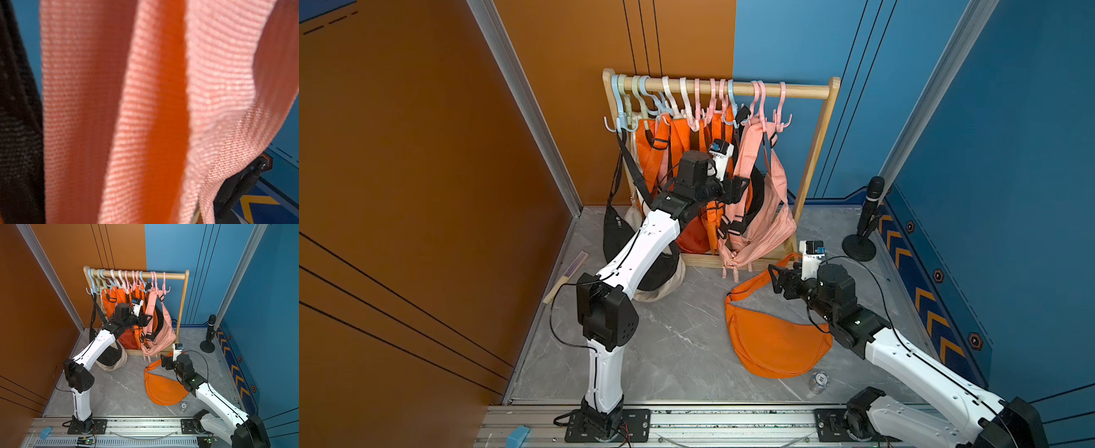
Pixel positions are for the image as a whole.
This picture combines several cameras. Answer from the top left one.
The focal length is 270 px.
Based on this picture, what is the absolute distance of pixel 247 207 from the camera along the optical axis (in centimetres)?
71.3

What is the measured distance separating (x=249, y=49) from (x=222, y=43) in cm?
1.3

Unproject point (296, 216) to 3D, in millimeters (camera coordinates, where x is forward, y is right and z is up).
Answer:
(649, 319, -223)

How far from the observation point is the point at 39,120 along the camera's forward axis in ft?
0.233

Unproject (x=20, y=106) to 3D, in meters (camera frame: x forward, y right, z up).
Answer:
(0.068, -0.034, 0.001)

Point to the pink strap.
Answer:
(117, 131)

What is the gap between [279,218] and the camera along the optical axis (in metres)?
0.670

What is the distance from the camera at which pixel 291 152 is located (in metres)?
0.634

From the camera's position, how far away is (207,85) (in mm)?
69

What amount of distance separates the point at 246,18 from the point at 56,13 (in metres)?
0.045

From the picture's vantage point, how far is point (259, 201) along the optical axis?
0.693 metres

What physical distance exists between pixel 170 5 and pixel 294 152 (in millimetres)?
651

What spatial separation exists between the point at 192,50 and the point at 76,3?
0.085 feet

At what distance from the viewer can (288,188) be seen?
0.649 m

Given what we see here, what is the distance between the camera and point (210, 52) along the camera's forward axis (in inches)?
2.67
